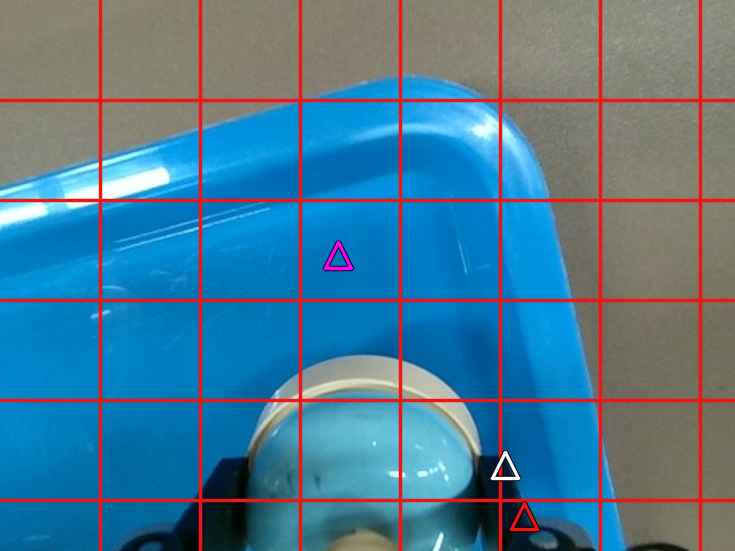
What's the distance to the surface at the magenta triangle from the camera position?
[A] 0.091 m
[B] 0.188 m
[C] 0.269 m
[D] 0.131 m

B

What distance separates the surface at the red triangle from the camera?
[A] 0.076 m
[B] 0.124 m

B

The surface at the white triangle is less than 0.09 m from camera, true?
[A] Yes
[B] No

B

